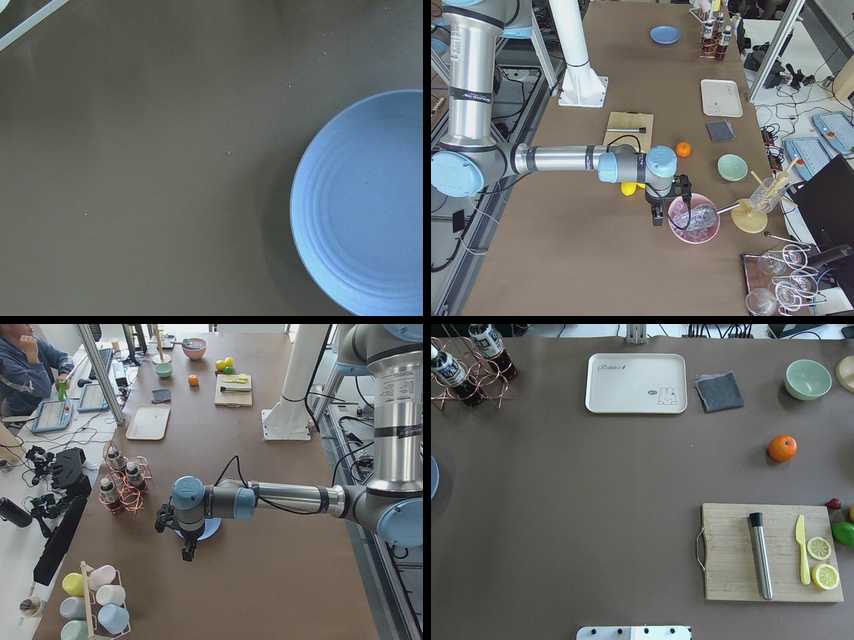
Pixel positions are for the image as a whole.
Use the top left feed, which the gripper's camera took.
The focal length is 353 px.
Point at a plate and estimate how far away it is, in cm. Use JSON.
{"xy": [366, 211], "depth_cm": 35.8}
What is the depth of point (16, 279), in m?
0.37
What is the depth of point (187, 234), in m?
0.36
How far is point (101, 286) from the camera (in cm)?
36.8
